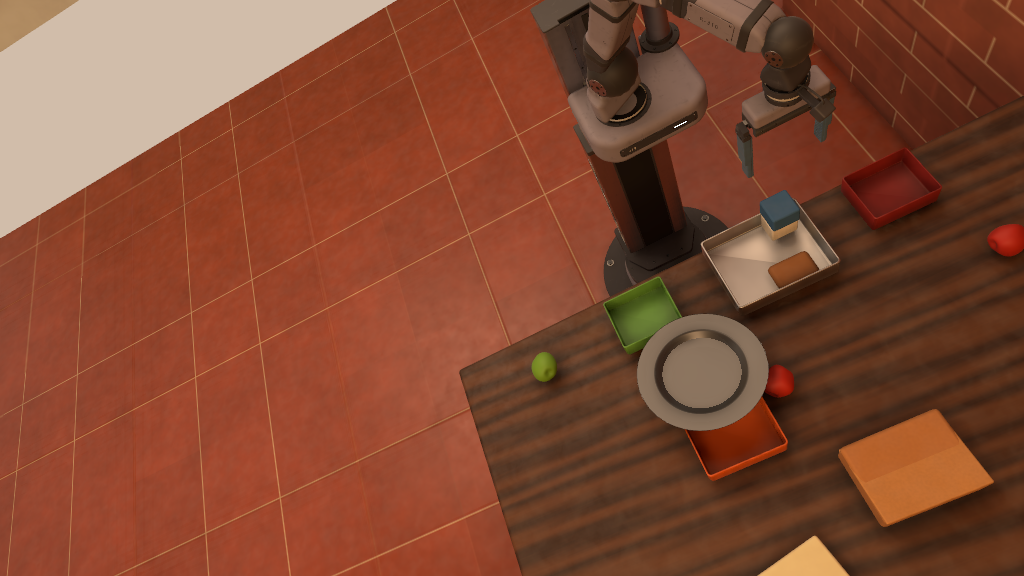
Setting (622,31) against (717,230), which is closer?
(622,31)

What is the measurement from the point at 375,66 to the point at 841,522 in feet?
9.987

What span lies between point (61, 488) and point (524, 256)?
94.80 inches

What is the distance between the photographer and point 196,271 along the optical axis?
3.211 metres

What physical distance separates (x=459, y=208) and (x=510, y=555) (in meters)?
1.422

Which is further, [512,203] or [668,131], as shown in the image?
[512,203]

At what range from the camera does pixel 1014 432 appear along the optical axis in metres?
1.104

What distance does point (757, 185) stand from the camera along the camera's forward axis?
2316mm

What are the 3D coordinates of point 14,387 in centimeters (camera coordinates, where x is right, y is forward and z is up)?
(-262.5, 334.7, -52.5)

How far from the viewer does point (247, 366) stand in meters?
2.831

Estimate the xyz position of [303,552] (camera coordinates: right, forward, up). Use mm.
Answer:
(-776, 2361, -985)

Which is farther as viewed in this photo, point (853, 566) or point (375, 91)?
point (375, 91)

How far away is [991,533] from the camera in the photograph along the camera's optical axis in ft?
3.474

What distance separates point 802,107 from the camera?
1.030 meters

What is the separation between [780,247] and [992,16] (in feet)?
2.725

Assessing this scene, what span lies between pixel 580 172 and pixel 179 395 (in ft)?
6.791

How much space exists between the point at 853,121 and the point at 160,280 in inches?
128.19

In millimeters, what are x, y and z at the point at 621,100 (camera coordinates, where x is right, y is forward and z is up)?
(243, 1407, 416)

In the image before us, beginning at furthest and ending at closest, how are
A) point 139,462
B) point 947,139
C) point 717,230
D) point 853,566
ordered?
point 139,462, point 717,230, point 947,139, point 853,566

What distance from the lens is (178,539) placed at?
8.477 feet

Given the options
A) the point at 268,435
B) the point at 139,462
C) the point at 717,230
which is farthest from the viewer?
the point at 139,462

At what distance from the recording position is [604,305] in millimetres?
1422

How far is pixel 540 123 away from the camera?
9.196ft
